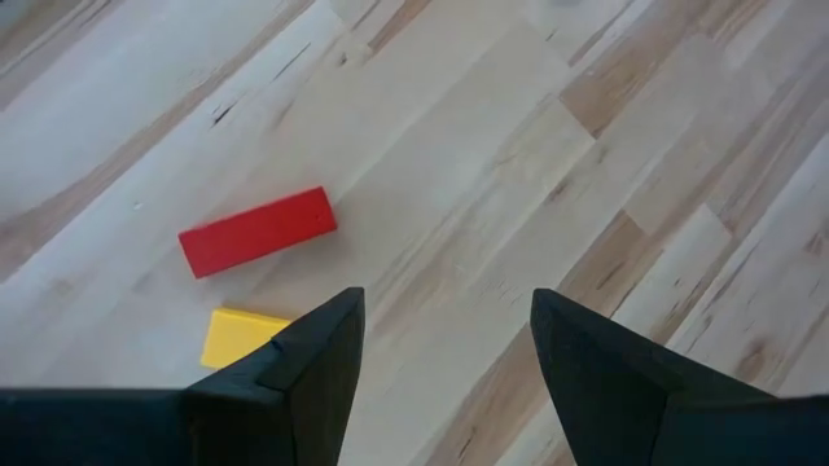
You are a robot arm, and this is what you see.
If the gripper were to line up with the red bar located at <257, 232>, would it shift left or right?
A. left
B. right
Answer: A
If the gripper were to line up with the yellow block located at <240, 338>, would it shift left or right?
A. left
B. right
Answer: A
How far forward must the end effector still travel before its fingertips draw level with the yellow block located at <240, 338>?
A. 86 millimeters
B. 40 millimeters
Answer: A
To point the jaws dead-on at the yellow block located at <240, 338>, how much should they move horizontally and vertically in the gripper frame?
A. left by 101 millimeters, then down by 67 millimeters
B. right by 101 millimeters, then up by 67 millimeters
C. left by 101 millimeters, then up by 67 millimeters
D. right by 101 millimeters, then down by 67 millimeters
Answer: A
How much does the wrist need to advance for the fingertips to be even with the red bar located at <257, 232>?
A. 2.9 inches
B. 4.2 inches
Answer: B
